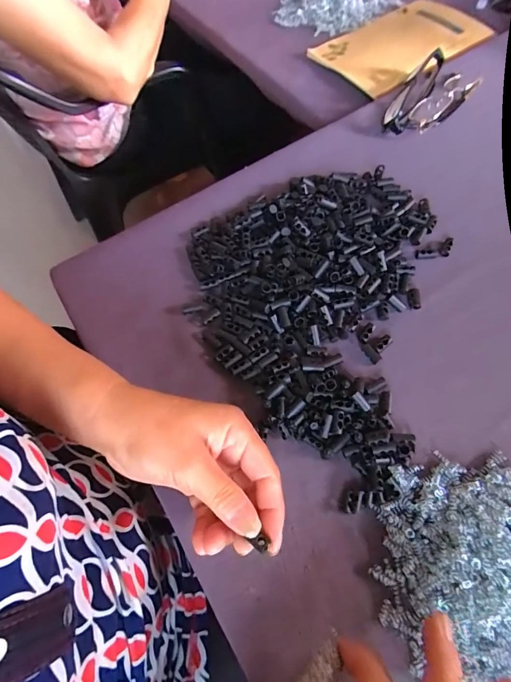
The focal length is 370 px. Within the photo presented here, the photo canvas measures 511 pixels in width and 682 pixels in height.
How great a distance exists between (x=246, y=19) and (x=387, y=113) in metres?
0.419

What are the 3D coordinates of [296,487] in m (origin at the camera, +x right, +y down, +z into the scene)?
(0.031, 0.112, 0.284)

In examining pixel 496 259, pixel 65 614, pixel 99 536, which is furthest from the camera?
pixel 496 259

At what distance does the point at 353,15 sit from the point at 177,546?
0.750 meters

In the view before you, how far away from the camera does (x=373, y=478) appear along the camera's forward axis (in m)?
0.270

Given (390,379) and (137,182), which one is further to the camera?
(137,182)

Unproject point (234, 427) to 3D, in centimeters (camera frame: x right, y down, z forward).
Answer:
(-1.4, 5.6, 24.0)

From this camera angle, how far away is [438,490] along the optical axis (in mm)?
266

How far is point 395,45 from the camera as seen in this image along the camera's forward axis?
1.671 feet

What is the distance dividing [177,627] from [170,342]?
252 mm

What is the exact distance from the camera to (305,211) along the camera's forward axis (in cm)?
36.0

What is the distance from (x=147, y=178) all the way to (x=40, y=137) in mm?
209

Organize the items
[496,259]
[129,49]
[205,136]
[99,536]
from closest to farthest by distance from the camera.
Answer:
1. [99,536]
2. [496,259]
3. [129,49]
4. [205,136]

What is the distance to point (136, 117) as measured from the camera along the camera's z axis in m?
0.681

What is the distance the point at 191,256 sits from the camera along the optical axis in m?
0.367

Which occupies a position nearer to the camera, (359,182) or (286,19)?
(359,182)

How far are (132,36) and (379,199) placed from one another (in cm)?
41.9

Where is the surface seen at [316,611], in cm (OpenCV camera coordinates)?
(4.1, 18.3, 25.1)

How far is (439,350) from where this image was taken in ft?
1.073

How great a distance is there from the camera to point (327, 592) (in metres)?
0.253

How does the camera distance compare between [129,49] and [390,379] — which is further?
[129,49]

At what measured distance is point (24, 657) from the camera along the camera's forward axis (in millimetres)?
165

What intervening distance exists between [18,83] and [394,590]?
70.1 centimetres
